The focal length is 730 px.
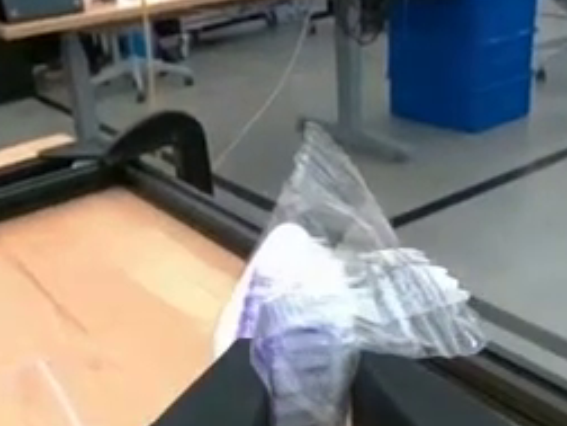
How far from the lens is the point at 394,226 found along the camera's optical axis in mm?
2427

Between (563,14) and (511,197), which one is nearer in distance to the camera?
(511,197)

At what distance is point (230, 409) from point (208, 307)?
349 millimetres

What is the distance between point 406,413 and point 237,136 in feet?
10.586

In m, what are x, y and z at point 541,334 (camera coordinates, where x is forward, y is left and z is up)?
(1.816, -0.631, -0.301)

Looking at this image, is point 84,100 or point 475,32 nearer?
point 84,100

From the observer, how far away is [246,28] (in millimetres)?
5355

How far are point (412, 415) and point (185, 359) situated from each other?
1.027 feet

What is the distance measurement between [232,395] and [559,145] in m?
3.137

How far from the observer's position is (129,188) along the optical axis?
1.944 feet

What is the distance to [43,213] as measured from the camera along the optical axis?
0.561 metres

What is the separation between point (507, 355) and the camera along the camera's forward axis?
1.114 feet

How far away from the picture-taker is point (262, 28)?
5.390m

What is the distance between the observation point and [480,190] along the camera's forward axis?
2657mm

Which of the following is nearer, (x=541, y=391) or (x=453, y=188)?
(x=541, y=391)

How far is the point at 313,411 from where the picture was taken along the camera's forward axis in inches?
3.96

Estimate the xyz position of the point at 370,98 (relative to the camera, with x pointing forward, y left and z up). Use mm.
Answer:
(3697, -425, 571)

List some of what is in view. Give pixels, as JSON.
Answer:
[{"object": "wrapped toothbrush pack", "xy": [334, 294]}]
